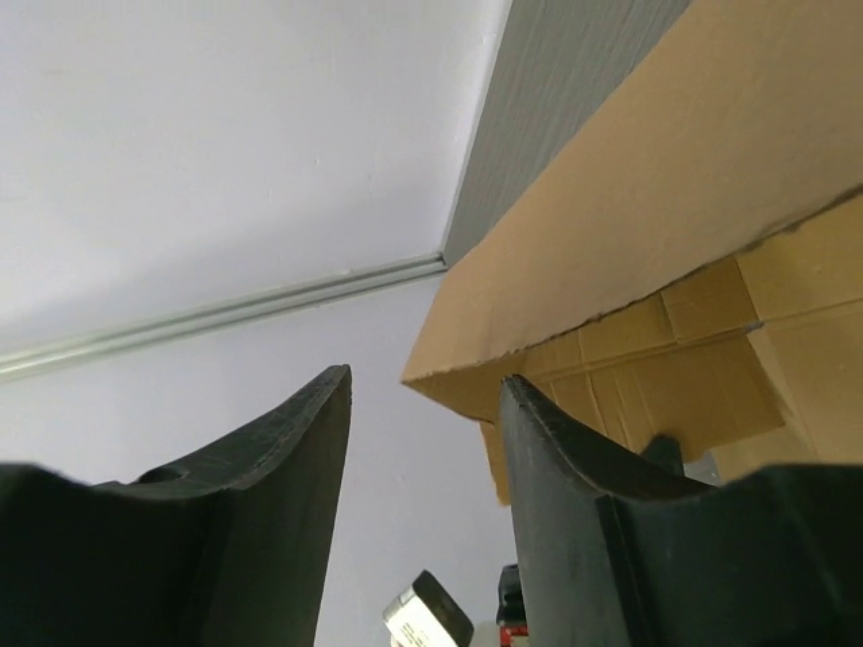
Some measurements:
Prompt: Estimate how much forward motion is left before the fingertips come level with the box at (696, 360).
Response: 8.9 centimetres

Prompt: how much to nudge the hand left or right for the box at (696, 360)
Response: right 14.8 centimetres

